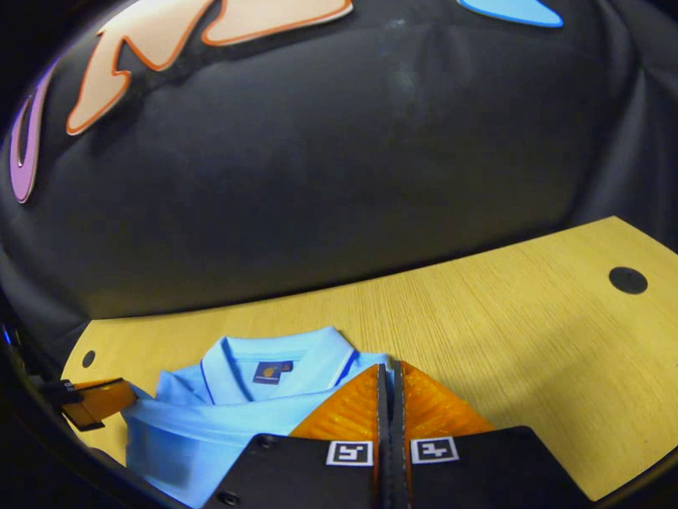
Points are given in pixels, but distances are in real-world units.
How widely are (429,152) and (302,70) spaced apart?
14.8 cm

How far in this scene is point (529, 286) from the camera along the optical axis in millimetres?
213

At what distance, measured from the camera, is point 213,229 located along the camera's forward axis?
0.263 m

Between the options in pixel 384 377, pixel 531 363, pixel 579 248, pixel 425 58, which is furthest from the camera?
pixel 579 248

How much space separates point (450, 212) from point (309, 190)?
150mm

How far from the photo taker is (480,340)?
0.607ft

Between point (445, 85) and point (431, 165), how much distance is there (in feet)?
0.307

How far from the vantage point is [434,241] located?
0.288m

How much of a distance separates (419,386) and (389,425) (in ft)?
0.107

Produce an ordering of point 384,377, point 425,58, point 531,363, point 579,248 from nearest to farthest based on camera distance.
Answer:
point 384,377, point 531,363, point 425,58, point 579,248

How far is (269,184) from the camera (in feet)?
0.786

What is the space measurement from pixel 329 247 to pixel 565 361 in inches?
9.94

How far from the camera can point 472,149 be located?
22.7 centimetres

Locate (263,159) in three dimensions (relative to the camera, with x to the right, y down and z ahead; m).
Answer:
(-0.072, -0.095, 0.225)

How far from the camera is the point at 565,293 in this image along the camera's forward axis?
18.6 cm

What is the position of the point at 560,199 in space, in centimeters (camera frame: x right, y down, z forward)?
(30.3, -8.7, 27.4)

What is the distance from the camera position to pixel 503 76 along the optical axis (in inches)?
7.00

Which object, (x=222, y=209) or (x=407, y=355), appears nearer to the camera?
(x=407, y=355)

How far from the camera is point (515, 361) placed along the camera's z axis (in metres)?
0.154

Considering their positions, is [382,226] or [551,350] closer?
[551,350]

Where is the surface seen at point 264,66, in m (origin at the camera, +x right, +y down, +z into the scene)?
(-0.075, -0.181, 0.174)

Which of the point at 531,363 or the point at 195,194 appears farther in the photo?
the point at 195,194

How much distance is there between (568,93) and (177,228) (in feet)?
1.647
